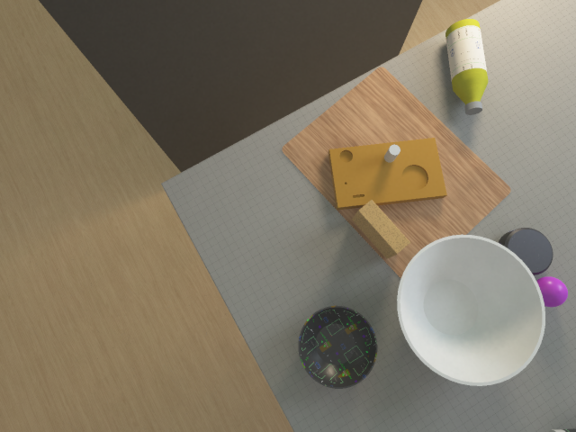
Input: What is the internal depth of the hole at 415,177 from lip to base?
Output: 5 mm
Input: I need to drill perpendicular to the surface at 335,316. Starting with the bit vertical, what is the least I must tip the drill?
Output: 44 degrees
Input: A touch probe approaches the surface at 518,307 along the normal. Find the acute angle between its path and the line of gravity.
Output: 52 degrees
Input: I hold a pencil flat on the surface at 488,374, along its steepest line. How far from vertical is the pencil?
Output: 32 degrees
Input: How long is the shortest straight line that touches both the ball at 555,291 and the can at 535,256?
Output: 8 mm
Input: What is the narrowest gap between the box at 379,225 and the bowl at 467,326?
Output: 22 mm
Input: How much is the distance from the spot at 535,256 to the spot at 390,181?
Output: 282 mm
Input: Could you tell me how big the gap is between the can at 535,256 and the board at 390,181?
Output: 125 mm
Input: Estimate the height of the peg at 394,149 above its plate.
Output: 38 mm
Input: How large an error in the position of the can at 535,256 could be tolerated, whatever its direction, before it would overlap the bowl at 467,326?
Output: 39 mm
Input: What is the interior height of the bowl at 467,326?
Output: 79 mm
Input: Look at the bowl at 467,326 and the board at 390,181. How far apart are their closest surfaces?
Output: 105 mm
